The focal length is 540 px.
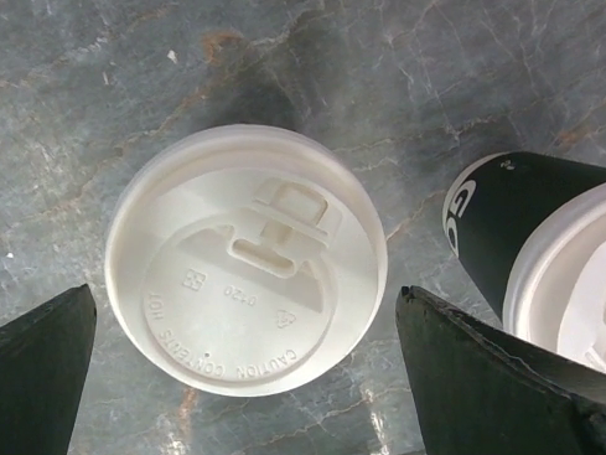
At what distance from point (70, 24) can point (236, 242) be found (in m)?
0.152

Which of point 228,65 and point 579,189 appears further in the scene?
point 228,65

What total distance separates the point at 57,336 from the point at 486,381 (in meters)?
0.088

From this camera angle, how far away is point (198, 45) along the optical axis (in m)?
0.245

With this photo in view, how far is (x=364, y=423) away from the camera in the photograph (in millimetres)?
332

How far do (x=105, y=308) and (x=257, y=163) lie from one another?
0.583 ft

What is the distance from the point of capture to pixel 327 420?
327 mm

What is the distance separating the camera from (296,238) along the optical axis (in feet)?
0.510

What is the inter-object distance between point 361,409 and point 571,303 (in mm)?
180

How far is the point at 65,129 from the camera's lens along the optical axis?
0.820ft

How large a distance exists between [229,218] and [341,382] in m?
0.197

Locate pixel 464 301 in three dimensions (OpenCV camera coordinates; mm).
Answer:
(90, 42, 311)

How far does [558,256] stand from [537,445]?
0.369ft

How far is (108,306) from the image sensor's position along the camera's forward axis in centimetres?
28.4

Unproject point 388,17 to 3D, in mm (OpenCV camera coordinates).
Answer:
(39, -96, 253)

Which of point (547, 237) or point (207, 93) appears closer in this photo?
point (547, 237)

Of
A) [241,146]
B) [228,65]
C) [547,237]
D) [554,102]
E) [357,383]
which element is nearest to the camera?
[241,146]

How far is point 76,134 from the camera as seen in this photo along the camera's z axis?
9.89 inches

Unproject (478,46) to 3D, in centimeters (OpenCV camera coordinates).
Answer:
(8.2, -8.5, 26.3)

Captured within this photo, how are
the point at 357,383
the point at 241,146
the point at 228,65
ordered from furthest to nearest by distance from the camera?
the point at 357,383 > the point at 228,65 > the point at 241,146

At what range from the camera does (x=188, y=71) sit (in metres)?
0.249

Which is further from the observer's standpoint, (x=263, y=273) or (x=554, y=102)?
(x=554, y=102)

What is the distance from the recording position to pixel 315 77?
257 millimetres
